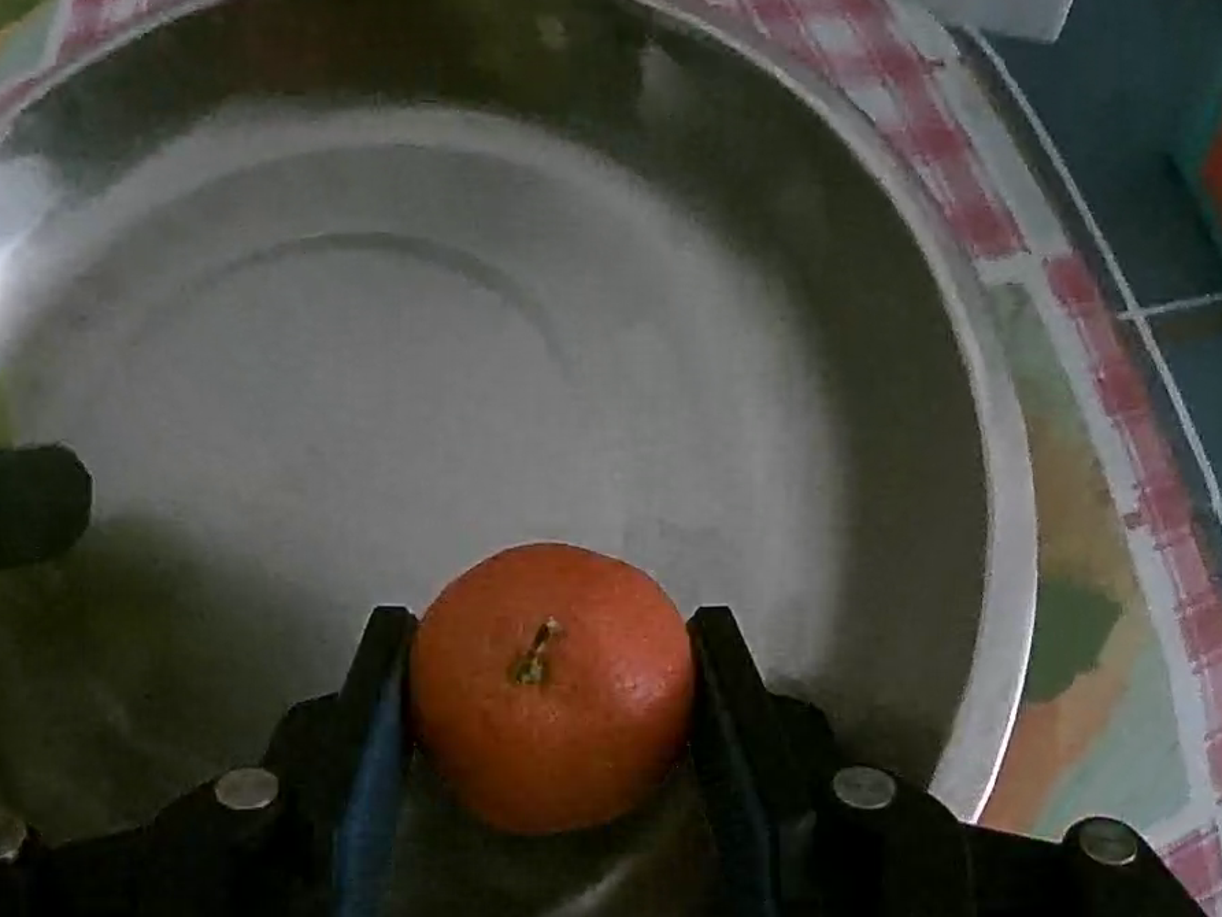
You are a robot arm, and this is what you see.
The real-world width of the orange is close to 3.5 centimeters.
